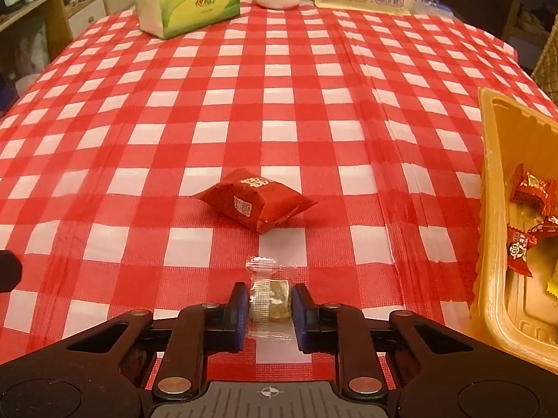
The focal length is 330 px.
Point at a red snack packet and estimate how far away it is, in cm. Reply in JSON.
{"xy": [252, 200], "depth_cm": 18.0}
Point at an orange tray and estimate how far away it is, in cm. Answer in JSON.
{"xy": [515, 331], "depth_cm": 9.2}
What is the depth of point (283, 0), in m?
0.450
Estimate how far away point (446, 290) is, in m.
0.170
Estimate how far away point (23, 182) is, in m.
0.229
